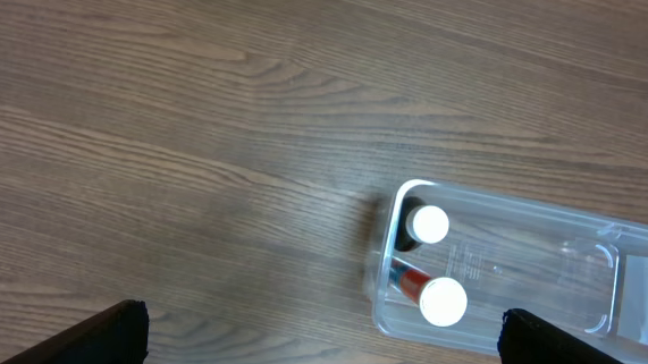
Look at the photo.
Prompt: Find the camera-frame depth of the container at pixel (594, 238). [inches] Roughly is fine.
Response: 17 inches.

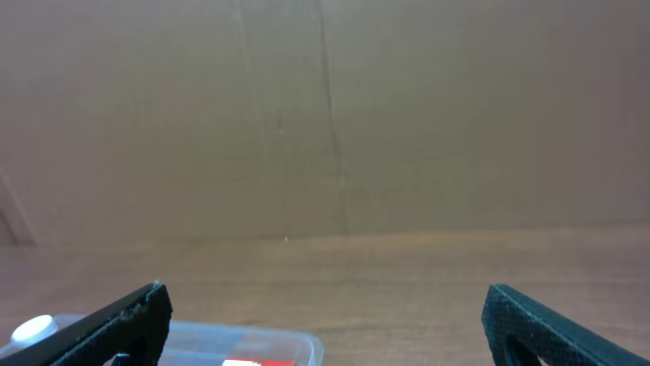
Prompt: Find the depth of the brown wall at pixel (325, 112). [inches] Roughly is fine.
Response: 23 inches.

